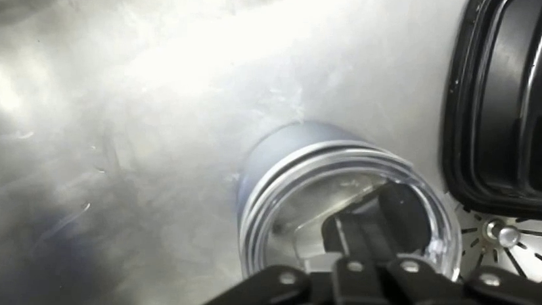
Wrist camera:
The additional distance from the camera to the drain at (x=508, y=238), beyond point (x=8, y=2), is 0.050m.
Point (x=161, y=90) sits 0.296m from the camera.
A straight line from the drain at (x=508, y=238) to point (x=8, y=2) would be 0.344m long.
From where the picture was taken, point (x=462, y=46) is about 0.299m away.
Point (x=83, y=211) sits 0.303m from the camera.
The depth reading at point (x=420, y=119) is 0.308m.
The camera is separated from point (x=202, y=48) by 0.294m.
